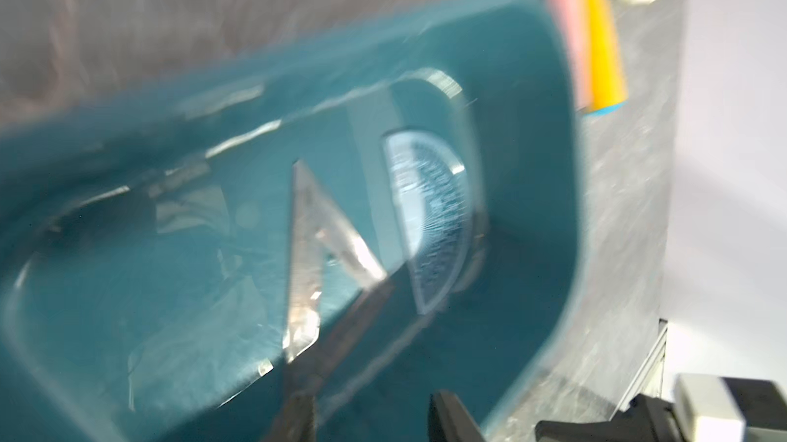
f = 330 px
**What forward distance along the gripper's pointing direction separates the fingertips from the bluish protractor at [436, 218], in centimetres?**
about 12 cm

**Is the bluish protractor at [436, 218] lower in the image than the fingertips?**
no

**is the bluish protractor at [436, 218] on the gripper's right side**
yes

